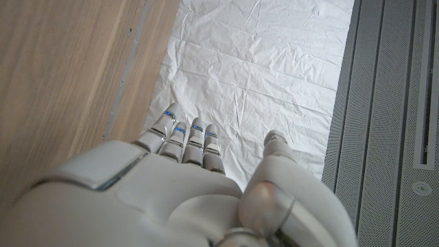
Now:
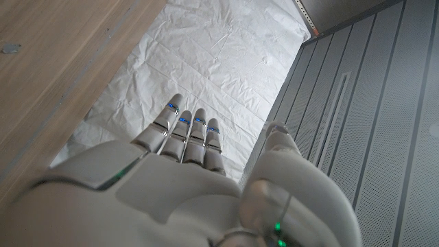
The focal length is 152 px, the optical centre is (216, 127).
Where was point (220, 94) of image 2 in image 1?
[271, 75]
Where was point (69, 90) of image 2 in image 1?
[109, 126]
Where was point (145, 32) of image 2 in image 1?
[170, 35]
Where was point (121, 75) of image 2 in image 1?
[158, 93]
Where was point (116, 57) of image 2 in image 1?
[149, 72]
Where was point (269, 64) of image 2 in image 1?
[324, 13]
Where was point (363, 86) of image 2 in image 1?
out of view
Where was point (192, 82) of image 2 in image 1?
[234, 73]
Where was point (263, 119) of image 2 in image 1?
[333, 88]
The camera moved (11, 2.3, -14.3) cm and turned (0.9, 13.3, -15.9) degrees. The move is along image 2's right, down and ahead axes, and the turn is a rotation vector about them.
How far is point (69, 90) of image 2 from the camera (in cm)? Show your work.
In image 1: (109, 126)
Lens distortion: small
Without the rotation = (109, 126) rotated by (-0.9, -13.3, 15.9) degrees = (51, 87)
Parallax in x = 51 - 69 = -18 px
Pixels from centre = 51 - 216 = -165 px
Depth = (focal length * move right - pixels from centre * move ahead) / parallax = (152 * 11 - (-165) * (-14.3)) / (-18) = (1672 - 2359.5) / (-18) = -687.5 / (-18) = 38.2 cm
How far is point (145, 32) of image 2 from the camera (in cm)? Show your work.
In image 1: (170, 35)
Lens distortion: small, but non-square pixels can throw off triangulation
Estimated depth ≈ 69.1 cm
